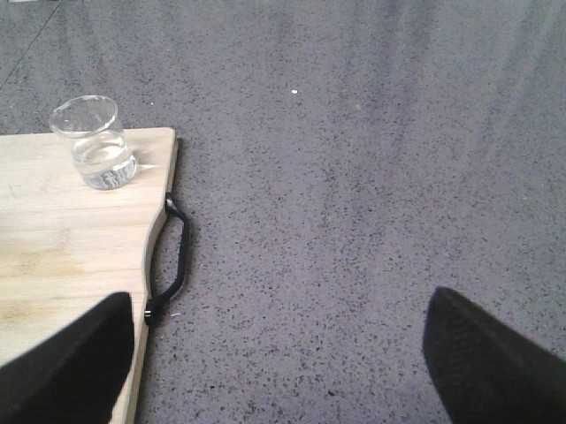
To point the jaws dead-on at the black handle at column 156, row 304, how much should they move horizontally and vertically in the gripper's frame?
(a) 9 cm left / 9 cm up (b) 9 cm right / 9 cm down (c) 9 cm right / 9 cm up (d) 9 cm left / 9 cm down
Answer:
d
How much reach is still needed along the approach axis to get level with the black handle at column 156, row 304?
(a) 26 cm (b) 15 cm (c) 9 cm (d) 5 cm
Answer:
b
